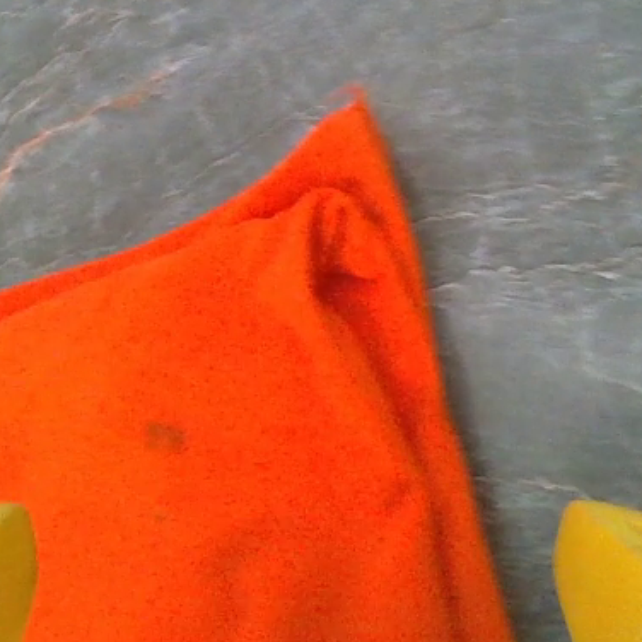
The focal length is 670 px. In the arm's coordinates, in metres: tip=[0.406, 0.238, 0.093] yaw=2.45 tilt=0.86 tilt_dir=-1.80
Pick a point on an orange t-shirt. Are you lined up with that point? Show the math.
Orange t-shirt: pixel (200, 460)
Where the gripper would land, going straight down: (415, 517)
Gap right in the picture ~ -0.048 m
Gap up in the picture ~ 0.013 m
Picture right, in the arm's axes = (cos(yaw), sin(yaw)) = (cos(2.45), sin(2.45)) = (-0.770, 0.638)
Picture up, in the arm's axes = (-sin(yaw), cos(yaw)) = (-0.638, -0.770)
Move = gap right * picture right + gap up * picture up = -0.048 * (-0.770, 0.638) + 0.013 * (-0.638, -0.770) = (0.029, -0.041) m
New position = tip + move = (0.406, 0.238) + (0.029, -0.041) = (0.435, 0.197) m
Length of the move = sqrt(0.029**2 + (-0.041)**2) = 0.050 m
Lined up (within 0.02 m)? 0.050 >= 0.02, so no
